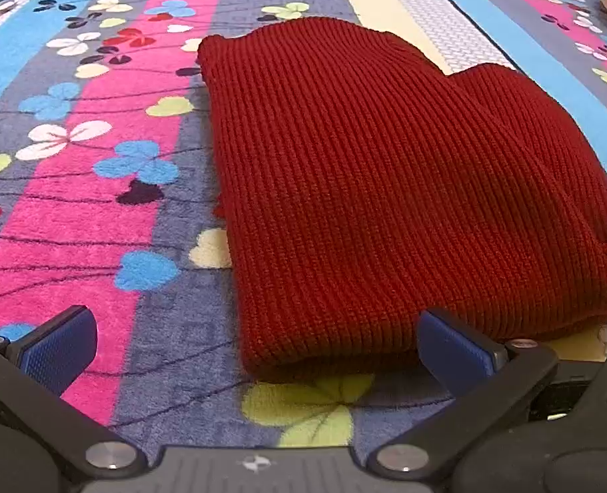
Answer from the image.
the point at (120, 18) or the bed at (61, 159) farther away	The point at (120, 18)
